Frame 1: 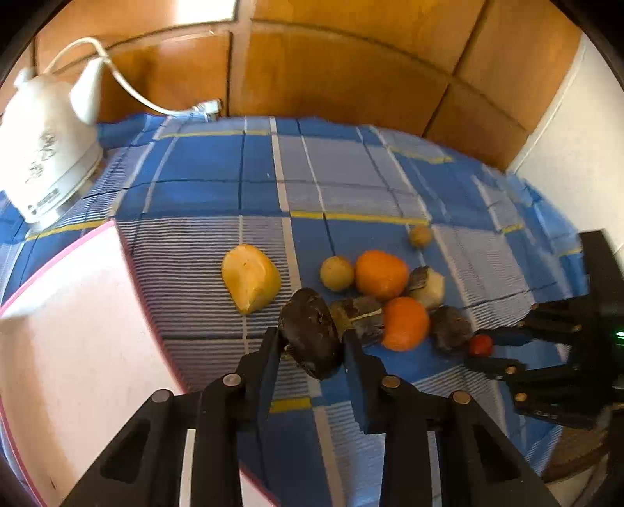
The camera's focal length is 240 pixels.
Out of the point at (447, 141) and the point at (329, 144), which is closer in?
The point at (329, 144)
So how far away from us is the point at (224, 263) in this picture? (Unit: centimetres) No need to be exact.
16 cm
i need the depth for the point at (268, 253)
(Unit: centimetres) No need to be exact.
19 cm
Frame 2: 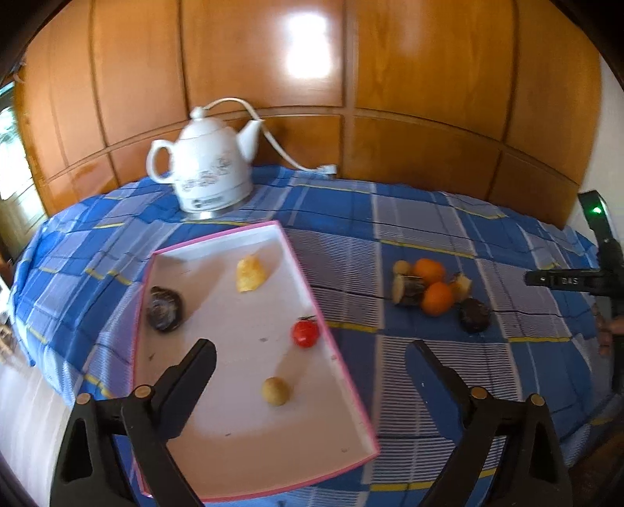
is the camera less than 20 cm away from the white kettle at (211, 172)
No
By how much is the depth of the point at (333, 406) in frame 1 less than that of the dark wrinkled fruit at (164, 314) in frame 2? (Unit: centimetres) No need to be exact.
8 cm
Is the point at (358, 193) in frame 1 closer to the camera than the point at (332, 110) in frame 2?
Yes
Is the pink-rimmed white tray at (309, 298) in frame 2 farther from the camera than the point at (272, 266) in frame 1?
Yes
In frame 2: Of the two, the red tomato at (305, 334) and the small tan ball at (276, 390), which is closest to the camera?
The small tan ball
